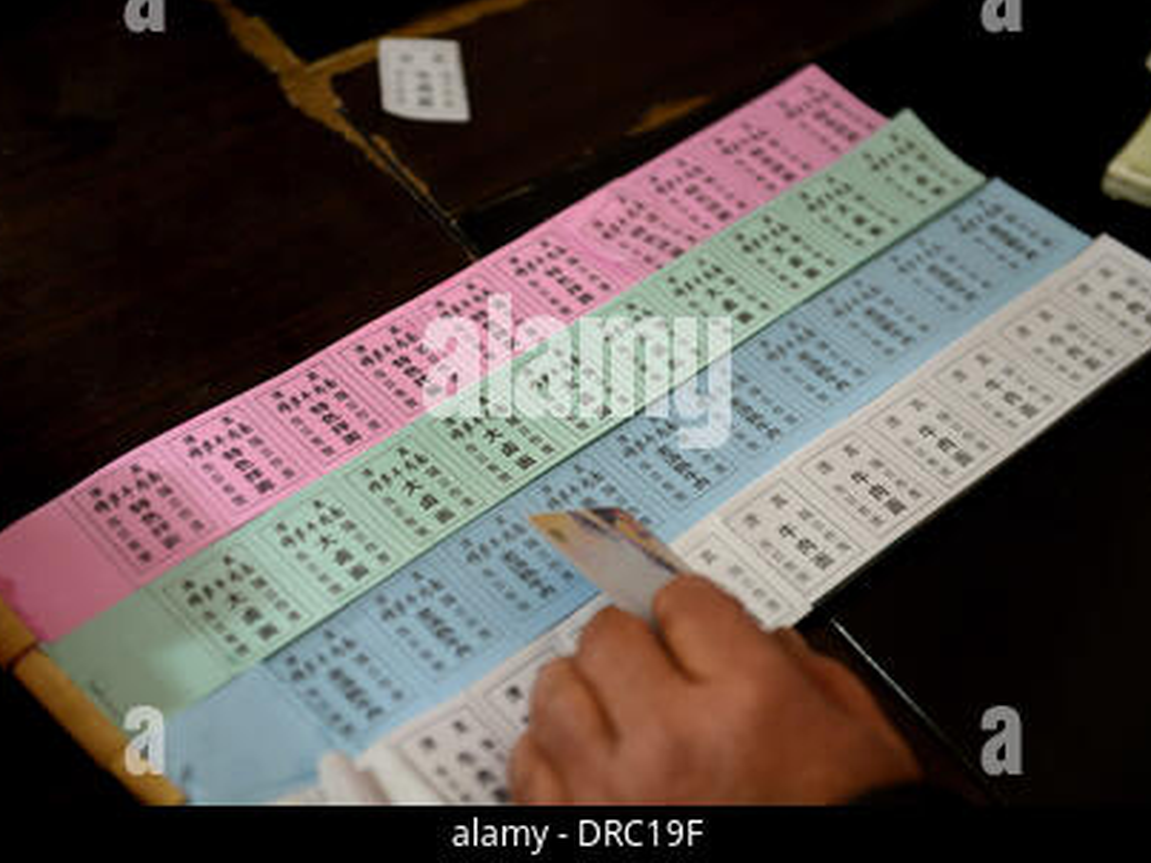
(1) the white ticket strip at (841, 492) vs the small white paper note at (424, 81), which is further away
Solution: The small white paper note.
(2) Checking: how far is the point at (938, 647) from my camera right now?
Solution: 43.9 cm.
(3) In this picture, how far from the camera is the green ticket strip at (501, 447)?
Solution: 45.8 cm.
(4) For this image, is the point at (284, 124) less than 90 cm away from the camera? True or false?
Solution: True.
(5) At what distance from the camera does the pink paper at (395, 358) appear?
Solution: 47.5 cm.
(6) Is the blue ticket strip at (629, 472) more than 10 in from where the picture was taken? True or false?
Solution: True.
